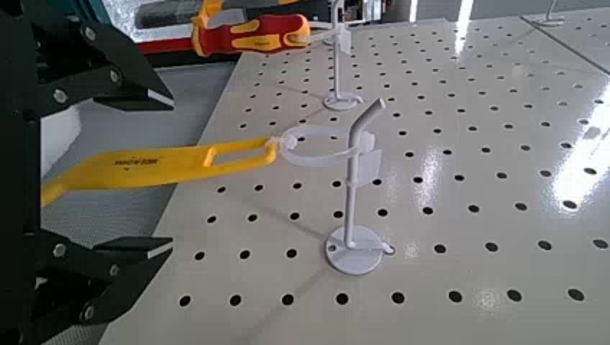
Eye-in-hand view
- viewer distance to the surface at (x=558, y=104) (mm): 271
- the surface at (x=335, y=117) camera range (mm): 293
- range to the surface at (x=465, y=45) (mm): 385
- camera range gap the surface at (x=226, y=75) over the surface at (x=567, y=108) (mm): 192
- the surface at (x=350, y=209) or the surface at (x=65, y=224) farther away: surface at (x=65, y=224)
